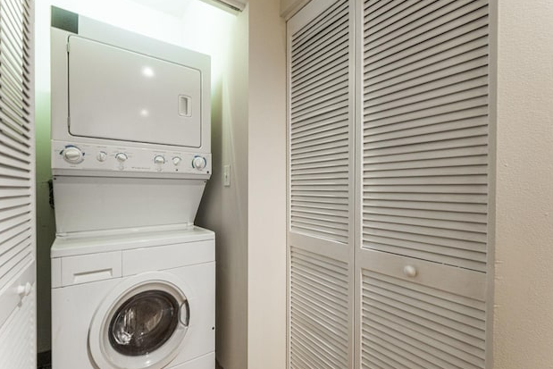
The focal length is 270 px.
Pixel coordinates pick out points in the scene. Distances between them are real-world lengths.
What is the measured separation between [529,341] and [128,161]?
1.74 m

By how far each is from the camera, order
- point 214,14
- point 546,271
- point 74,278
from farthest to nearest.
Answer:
point 214,14, point 74,278, point 546,271

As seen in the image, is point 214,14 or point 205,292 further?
point 214,14

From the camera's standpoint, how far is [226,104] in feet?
5.87

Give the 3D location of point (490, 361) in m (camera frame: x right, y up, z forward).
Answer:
(0.62, -0.51, 0.76)

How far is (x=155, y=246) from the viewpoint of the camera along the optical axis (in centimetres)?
141

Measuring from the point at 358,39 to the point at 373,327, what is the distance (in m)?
1.29

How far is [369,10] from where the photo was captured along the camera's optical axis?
1178mm

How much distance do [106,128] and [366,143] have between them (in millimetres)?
1325

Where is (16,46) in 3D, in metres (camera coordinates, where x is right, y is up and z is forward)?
(-0.89, 0.47, 0.91)

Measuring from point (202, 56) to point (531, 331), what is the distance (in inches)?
76.1

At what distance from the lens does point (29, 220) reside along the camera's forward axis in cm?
105

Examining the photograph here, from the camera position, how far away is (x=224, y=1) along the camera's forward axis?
1.51m

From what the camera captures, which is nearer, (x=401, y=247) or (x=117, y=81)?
(x=401, y=247)

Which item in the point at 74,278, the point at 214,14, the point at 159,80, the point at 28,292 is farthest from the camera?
the point at 214,14

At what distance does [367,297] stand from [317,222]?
0.44 metres

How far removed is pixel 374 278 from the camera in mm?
1160

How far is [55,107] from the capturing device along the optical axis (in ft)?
4.22

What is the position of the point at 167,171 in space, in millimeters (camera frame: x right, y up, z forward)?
(-640, 73, 1562)

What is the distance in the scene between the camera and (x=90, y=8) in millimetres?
1960

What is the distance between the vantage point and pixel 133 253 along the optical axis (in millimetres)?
1353

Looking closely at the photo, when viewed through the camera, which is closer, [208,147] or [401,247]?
[401,247]

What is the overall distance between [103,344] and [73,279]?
352mm
